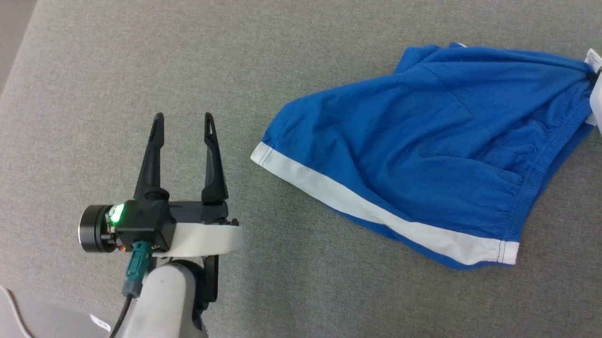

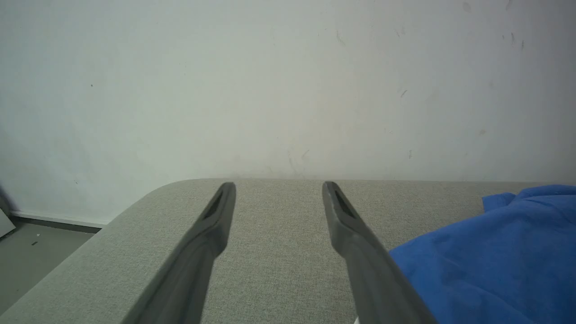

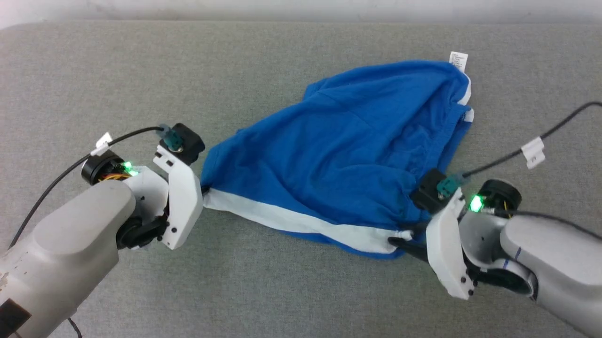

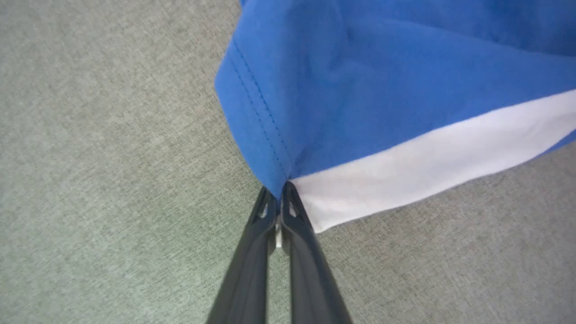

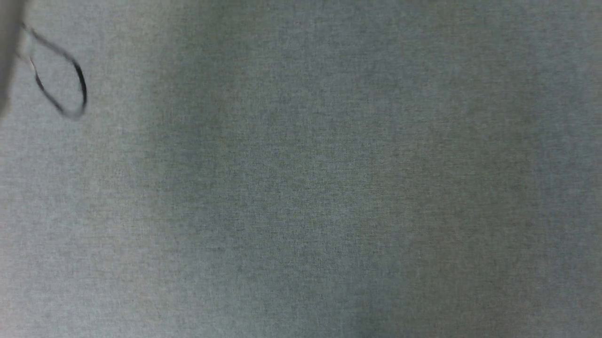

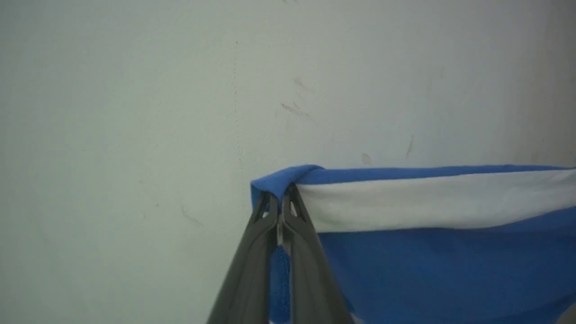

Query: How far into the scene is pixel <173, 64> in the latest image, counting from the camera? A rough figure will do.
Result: The camera sees pixel <173, 64> in the latest image at a depth of 18 centimetres.
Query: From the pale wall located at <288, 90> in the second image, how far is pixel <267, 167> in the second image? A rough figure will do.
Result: The 3D distance between the pale wall located at <288, 90> in the second image and pixel <267, 167> in the second image comes to 20 centimetres.
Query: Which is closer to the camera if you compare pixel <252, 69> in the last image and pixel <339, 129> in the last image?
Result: Looking at pixel <252, 69> in the last image and pixel <339, 129> in the last image, what sits nearer the lens is pixel <252, 69> in the last image.
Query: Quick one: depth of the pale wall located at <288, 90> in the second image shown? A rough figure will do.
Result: The camera depth at the pale wall located at <288, 90> in the second image shown is 44 centimetres.
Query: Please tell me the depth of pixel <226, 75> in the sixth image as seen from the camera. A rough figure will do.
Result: Relative to the camera, pixel <226, 75> in the sixth image sits at a depth of 16 centimetres.
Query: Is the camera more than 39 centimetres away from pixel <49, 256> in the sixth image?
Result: no
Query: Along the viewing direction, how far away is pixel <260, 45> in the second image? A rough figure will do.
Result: The camera is separated from pixel <260, 45> in the second image by 41 centimetres.
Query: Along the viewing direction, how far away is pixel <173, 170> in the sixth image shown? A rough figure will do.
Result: In camera coordinates, pixel <173, 170> in the sixth image shown has a depth of 17 centimetres.
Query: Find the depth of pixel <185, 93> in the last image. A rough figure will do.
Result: The camera is separated from pixel <185, 93> in the last image by 16 centimetres.
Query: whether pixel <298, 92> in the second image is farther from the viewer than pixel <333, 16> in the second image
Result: yes
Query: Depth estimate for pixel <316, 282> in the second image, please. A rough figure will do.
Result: In camera coordinates, pixel <316, 282> in the second image has a depth of 21 centimetres.
